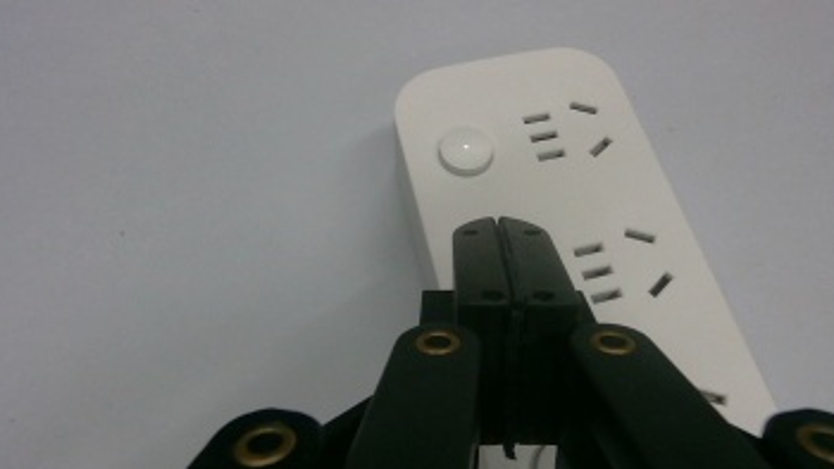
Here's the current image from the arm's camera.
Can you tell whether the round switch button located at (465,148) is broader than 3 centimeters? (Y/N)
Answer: N
